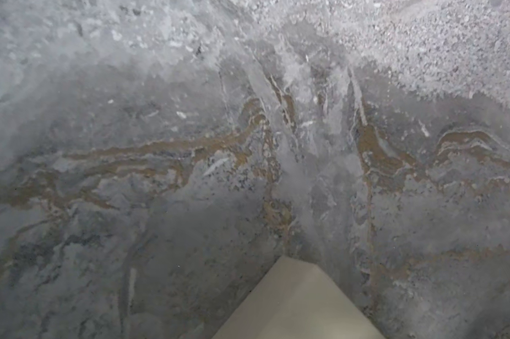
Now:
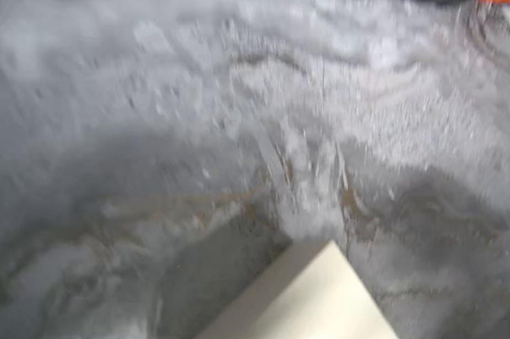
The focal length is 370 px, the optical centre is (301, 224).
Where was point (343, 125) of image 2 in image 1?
[358, 46]
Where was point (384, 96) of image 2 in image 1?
[412, 5]
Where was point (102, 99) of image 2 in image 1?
[42, 26]
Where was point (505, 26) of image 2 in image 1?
out of view
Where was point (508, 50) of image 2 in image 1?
out of view
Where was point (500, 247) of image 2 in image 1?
out of view
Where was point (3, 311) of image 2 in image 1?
out of view
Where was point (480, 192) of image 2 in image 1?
out of view
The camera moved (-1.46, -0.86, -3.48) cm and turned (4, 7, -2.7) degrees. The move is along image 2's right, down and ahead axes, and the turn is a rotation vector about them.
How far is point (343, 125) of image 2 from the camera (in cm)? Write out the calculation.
Match in image 1: (358, 46)
Lens distortion: small, but non-square pixels can throw off triangulation
Depth by eye ~ 19.2 cm
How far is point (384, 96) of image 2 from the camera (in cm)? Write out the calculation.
Match in image 1: (412, 5)
Lens distortion: small, but non-square pixels can throw off triangulation
Depth by eye ~ 20.6 cm
